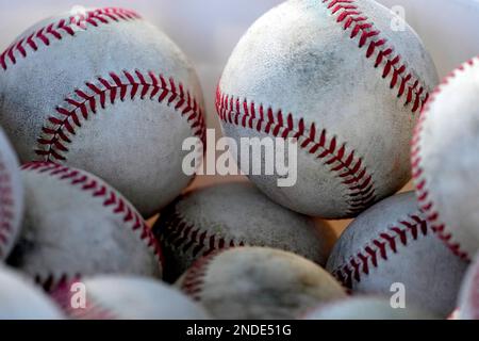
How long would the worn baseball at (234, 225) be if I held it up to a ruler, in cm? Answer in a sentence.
Physically, the worn baseball at (234, 225) is about 7.0 cm in length.
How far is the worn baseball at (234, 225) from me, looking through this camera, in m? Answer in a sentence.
The range from the camera to the worn baseball at (234, 225) is 0.484 m.
